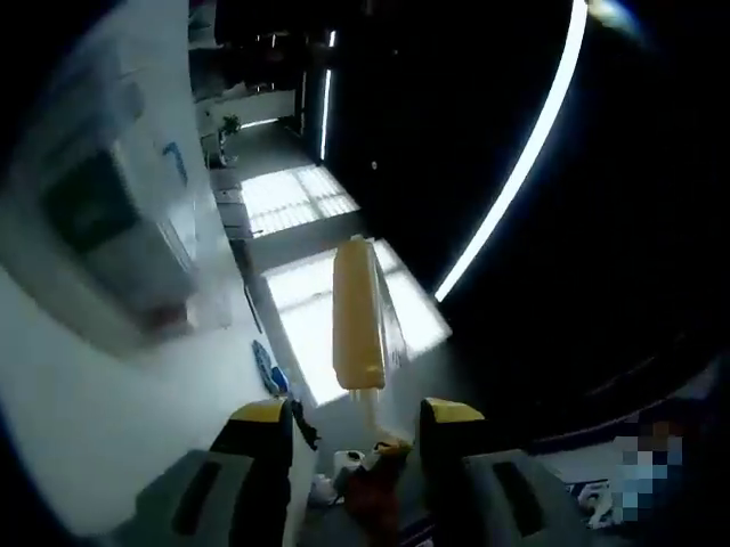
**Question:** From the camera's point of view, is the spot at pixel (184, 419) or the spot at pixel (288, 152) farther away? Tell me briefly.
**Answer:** I think the spot at pixel (288, 152).

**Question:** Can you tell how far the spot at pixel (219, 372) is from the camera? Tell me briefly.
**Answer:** The camera is 1.0 feet from the spot at pixel (219, 372).

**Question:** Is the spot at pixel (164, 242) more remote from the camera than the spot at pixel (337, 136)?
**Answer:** Nope

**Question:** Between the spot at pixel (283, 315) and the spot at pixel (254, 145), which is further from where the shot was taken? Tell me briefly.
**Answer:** My answer is the spot at pixel (254, 145).

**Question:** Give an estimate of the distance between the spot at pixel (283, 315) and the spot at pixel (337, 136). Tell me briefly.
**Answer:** Around 11.9 feet.

